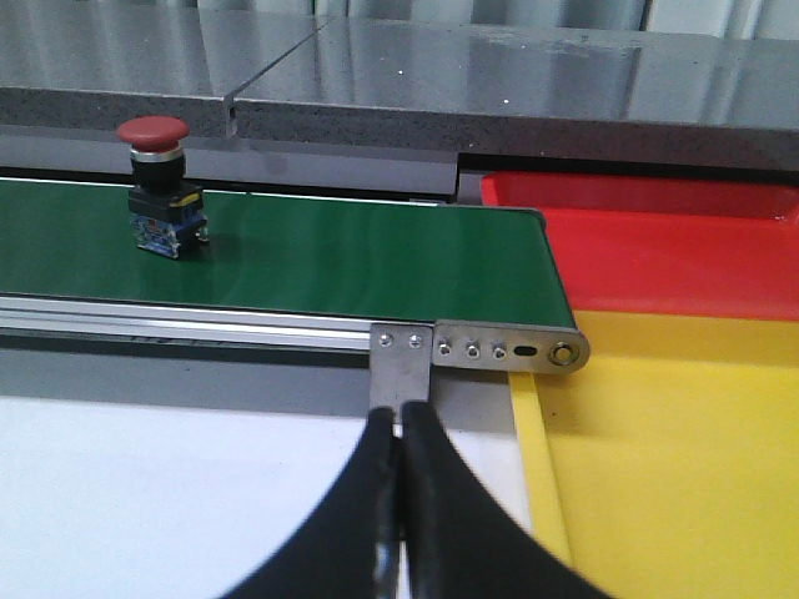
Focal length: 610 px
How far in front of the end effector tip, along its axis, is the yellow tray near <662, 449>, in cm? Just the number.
18.8
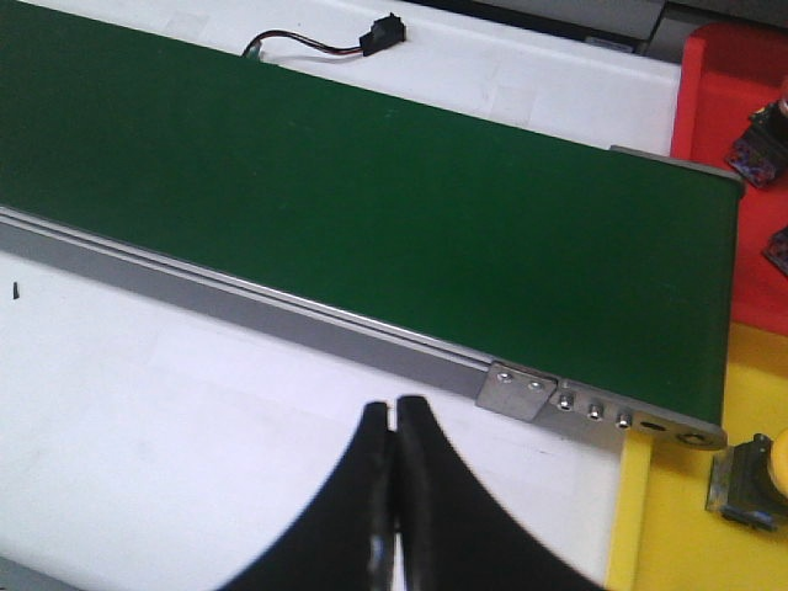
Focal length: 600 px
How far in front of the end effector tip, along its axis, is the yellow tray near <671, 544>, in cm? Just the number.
15.7
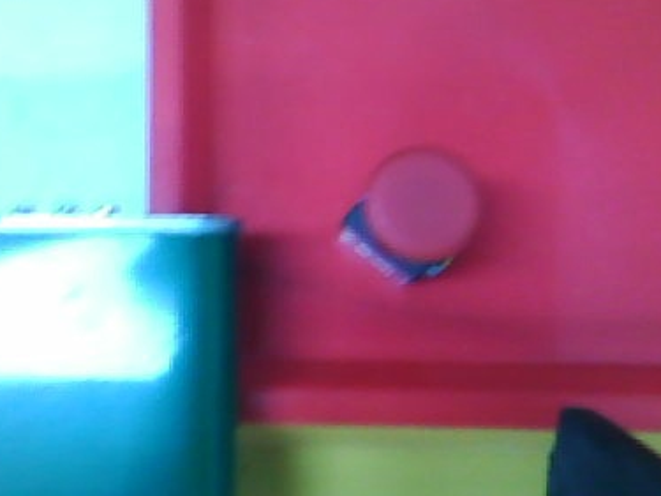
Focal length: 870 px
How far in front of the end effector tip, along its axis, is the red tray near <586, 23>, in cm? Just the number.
26.9
